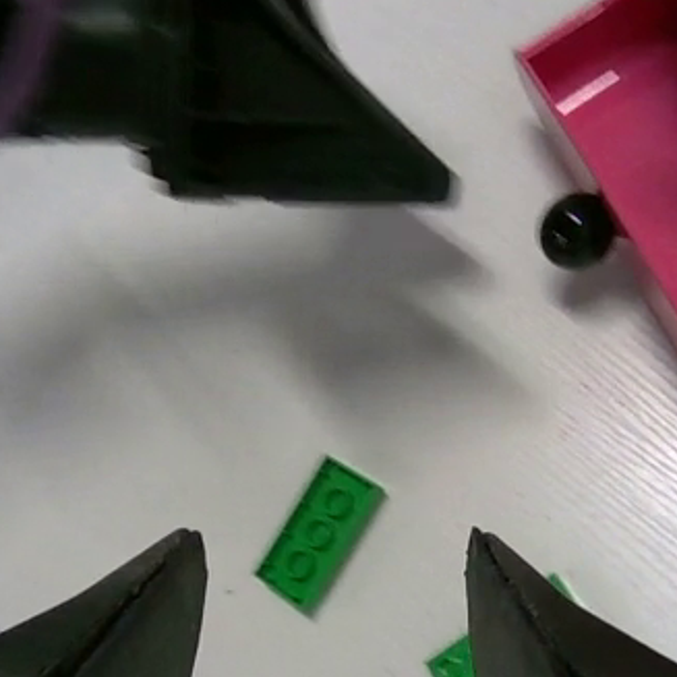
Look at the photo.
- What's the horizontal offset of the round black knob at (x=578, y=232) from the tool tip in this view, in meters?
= right: 0.086
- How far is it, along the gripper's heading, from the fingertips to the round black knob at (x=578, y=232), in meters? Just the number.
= 0.185
